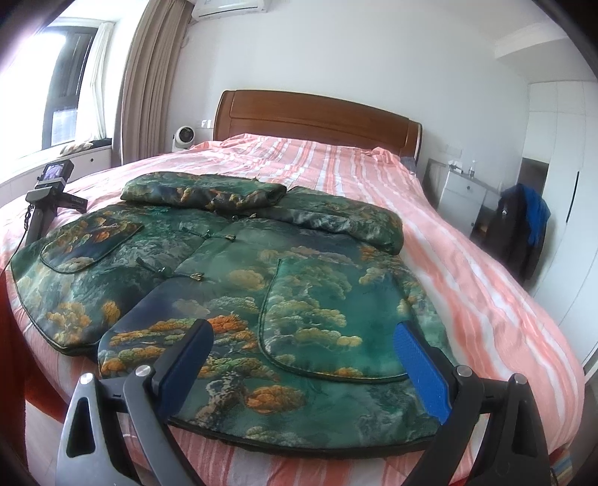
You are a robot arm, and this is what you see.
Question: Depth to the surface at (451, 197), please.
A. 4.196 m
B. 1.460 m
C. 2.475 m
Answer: B.

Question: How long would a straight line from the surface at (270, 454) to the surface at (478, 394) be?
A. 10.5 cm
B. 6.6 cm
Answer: A.

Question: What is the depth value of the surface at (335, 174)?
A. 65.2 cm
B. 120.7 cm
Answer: B.

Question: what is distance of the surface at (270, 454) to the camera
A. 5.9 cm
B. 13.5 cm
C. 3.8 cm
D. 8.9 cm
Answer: D.

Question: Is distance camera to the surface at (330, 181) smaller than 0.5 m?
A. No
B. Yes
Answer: A.

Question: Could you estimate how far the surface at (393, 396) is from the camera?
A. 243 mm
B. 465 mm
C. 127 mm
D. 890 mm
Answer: C.

